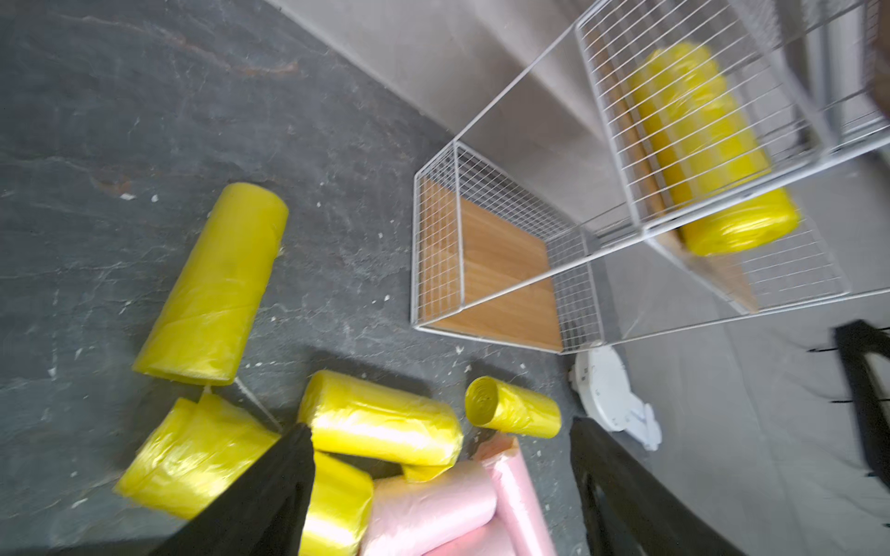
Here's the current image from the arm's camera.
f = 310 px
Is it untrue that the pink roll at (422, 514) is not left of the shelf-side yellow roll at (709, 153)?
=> Yes.
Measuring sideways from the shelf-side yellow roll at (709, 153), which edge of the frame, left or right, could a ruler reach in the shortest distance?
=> Right.
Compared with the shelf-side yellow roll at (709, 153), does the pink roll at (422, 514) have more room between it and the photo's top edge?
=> Yes.
